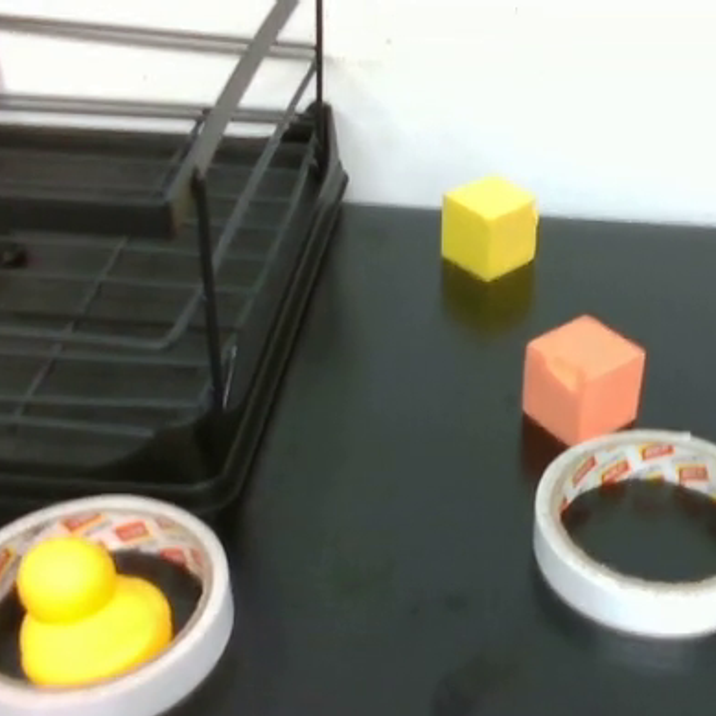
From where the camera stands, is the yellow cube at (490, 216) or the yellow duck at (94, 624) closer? The yellow duck
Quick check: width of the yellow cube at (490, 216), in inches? 2.1 inches
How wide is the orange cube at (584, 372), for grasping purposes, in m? 0.055 metres
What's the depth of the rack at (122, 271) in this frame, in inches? 22.4 inches
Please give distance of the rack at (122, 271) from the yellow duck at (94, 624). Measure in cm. 24.8 centimetres
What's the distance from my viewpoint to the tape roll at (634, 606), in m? 0.432 metres
